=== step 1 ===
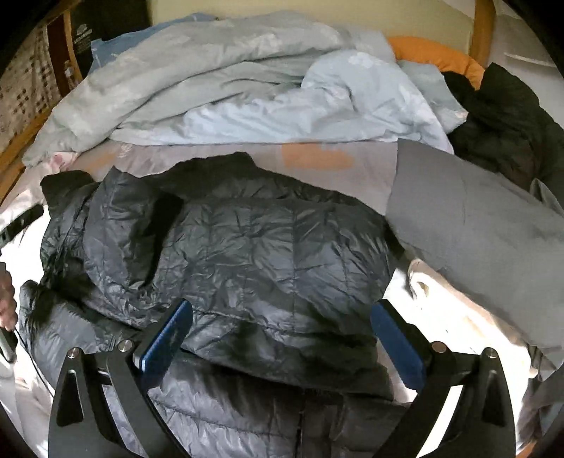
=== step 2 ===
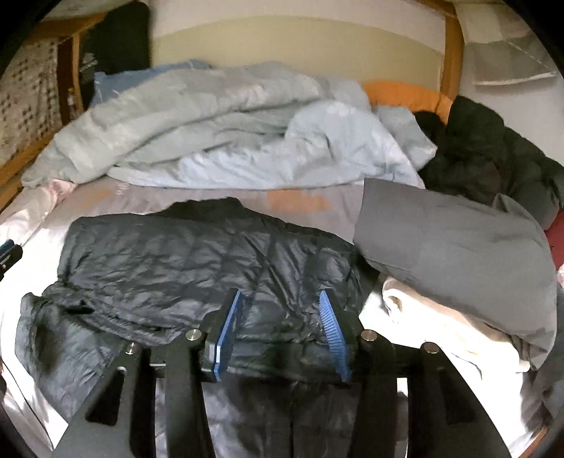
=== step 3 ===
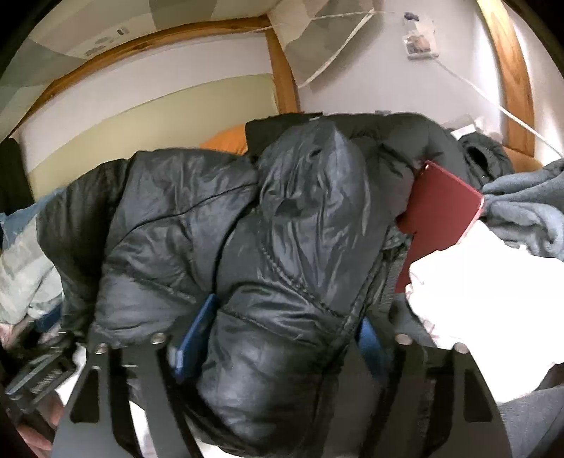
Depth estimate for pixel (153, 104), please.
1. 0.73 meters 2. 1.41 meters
1. 0.73 meters

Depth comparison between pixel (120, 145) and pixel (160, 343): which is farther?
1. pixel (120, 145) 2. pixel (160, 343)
1. pixel (120, 145)

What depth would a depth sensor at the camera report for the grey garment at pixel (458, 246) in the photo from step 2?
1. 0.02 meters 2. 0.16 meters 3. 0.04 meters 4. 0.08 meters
2. 0.16 meters

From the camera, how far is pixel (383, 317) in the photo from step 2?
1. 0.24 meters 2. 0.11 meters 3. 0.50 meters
1. 0.24 meters

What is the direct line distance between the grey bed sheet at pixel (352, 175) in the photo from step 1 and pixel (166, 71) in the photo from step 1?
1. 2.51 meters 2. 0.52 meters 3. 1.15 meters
2. 0.52 meters

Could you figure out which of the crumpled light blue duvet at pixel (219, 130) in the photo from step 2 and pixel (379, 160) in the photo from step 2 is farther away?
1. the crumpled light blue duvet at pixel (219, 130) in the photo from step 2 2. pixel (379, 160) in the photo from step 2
1. the crumpled light blue duvet at pixel (219, 130) in the photo from step 2

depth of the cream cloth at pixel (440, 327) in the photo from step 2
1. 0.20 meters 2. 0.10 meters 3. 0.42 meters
1. 0.20 meters

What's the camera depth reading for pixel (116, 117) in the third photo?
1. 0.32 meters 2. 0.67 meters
2. 0.67 meters

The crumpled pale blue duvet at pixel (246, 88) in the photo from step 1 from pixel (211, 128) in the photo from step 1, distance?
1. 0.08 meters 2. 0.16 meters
2. 0.16 meters

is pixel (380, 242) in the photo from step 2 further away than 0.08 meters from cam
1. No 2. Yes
2. Yes

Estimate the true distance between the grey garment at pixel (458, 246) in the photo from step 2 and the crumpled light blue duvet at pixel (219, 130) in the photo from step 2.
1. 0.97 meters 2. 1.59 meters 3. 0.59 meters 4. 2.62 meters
3. 0.59 meters

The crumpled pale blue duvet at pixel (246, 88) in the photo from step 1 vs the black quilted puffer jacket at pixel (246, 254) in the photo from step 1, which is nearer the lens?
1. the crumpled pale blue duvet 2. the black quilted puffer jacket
2. the black quilted puffer jacket

